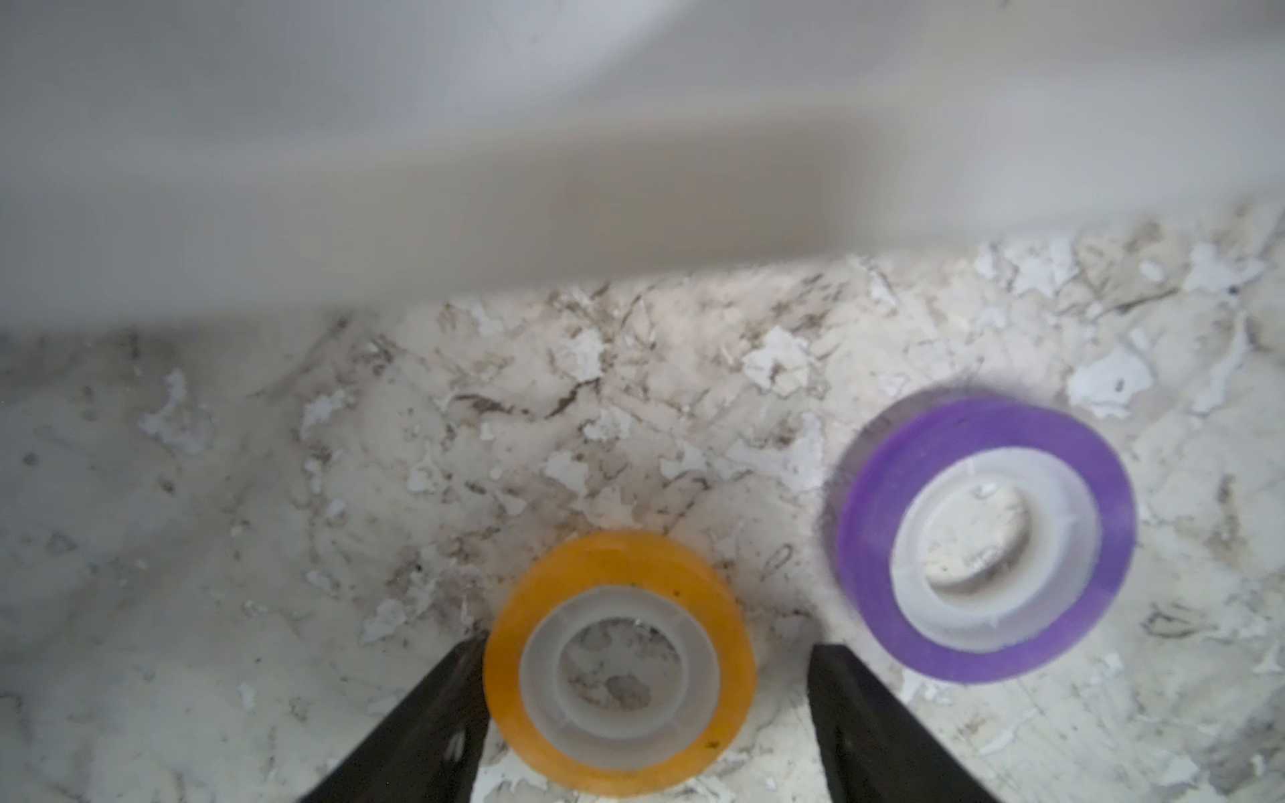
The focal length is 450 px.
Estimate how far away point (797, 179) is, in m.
0.078
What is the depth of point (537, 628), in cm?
8.7
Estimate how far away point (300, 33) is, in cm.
6.9
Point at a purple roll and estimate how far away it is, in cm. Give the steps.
Position in the image: (970, 427)
Edges: (864, 618), (1114, 451)
Apparent size = sqrt((1114 - 864)^2 + (618 - 451)^2) = 301 px
True size ≈ 5.4 cm
Depth = focal length * true size / apparent size = 450 * 5.4 / 301 = 8.1 cm
